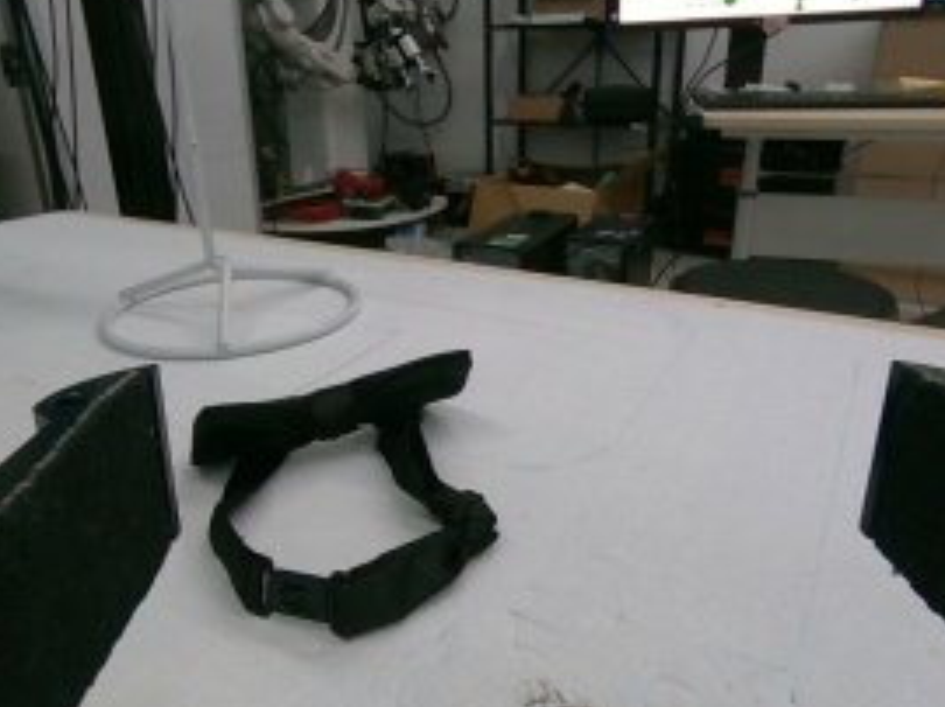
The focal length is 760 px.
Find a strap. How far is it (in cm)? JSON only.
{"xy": [362, 600], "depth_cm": 18.4}
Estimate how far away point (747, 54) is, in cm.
162.7
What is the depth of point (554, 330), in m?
0.378
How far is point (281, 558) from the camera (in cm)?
21.6
